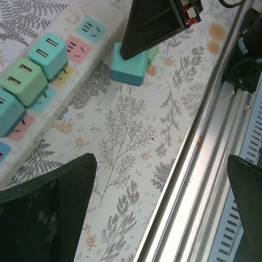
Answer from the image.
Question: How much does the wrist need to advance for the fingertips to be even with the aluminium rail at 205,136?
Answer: approx. 5.7 inches

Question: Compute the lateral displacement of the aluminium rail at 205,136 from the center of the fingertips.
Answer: 3.0 inches to the right

